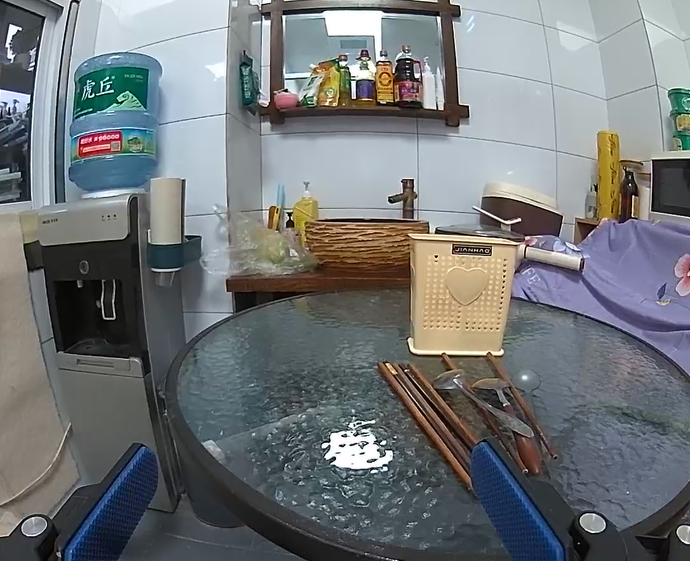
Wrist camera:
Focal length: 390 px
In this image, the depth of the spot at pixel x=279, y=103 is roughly 131 cm.
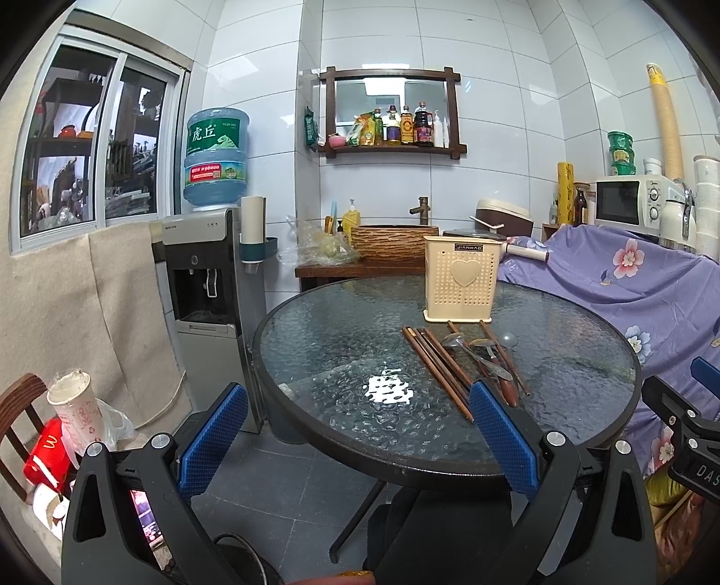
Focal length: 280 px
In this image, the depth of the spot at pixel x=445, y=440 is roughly 23 cm.
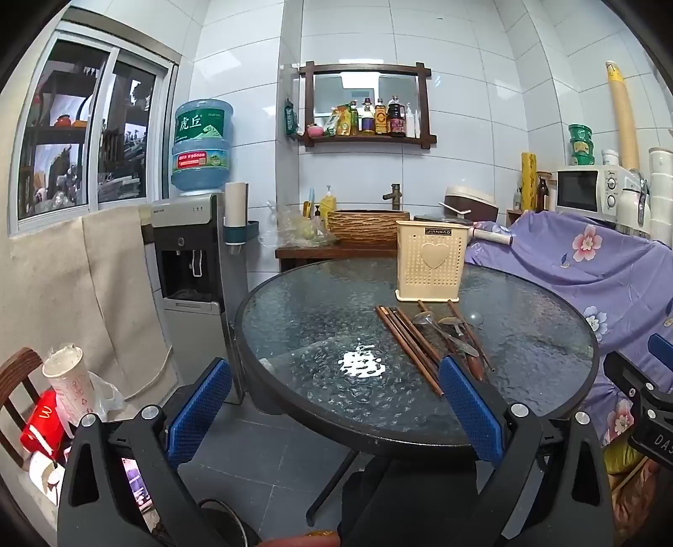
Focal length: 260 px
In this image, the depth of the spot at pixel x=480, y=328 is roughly 39 cm.
